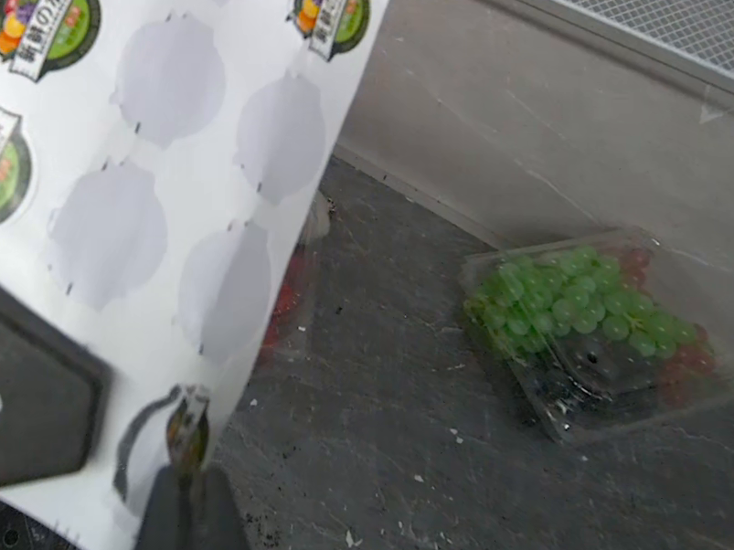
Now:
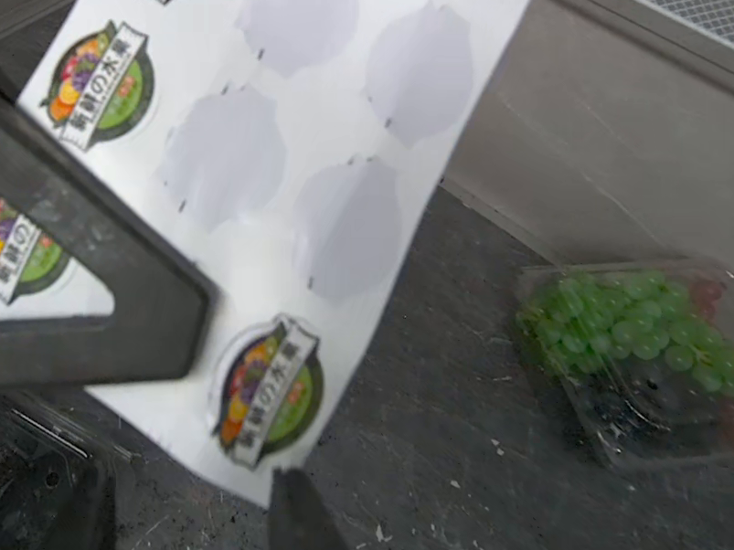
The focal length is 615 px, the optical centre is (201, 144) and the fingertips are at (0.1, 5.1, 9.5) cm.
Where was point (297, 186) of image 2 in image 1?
[181, 257]
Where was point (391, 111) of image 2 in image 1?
[261, 176]
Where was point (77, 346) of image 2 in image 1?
out of view
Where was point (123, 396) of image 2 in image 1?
[25, 494]
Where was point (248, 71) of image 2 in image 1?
[126, 146]
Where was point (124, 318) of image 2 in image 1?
[13, 417]
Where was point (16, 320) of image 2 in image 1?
out of view
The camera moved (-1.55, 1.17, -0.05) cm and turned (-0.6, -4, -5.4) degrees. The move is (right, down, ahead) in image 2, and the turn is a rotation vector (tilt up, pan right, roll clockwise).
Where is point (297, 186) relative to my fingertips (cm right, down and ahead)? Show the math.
Match in image 1: (181, 257)
Lens distortion: small
Without the rotation = (181, 257) rotated by (0.6, 4, 5.4) degrees = (214, 250)
Disparity in x = 214 − 297 = -83 px
Pixels from centre = 214 − 201 = 13 px
Depth = (focal length × move right − pixels from centre × move ahead) / disparity = (615 × (-1.55) − 13 × (-0.05)) / (-83) = (-953.25 − (-0.65)) / (-83) = -952.6 / (-83) = 11.5 cm
Right of the camera = (x − centre x) × depth / focal length = (297 − 201) × 11.5 / 615 = 1.8 cm
Down from the camera = (y − centre y) × depth / focal length = (186 − 144) × 11.5 / 615 = 0.8 cm
Offset = (right, down, depth) − fingertips = (1.8, 0.8, 11.5) − (0.1, 5.1, 9.5) = (1.7, -4.3, 2.0) cm
Would the fingertips close on that exact spot? no
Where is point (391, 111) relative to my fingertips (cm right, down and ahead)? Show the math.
Match in image 1: (261, 176)
Lens distortion: small
Without the rotation = (261, 176) rotated by (0.6, 4, 5.4) degrees = (302, 177)
Disparity in x = 302 − 391 = -89 px
Pixels from centre = 302 − 201 = 101 px
Depth = (focal length × move right − pixels from centre × move ahead) / disparity = (615 × (-1.55) − 101 × (-0.05)) / (-89) = (-953.25 − (-5.05)) / (-89) = -948.2 / (-89) = 10.7 cm
Right of the camera = (x − centre x) × depth / focal length = (391 − 201) × 10.7 / 615 = 3.3 cm
Down from the camera = (y − centre y) × depth / focal length = (111 − 144) × 10.7 / 615 = -0.6 cm
Offset = (right, down, depth) − fingertips = (3.3, -0.6, 10.7) − (0.1, 5.1, 9.5) = (3.2, -5.7, 1.2) cm
Would the fingertips close on that exact spot? no
